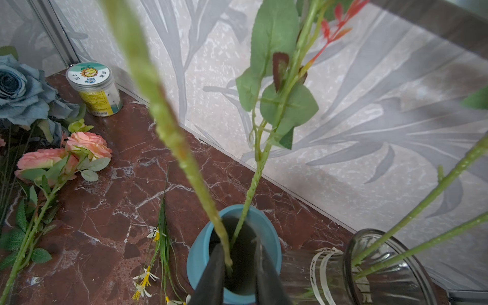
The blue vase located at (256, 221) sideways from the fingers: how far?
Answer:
0.017 m to the right
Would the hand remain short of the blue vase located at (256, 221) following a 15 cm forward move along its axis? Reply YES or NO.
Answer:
NO
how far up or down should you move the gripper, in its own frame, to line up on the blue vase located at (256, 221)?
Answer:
0.045 m down
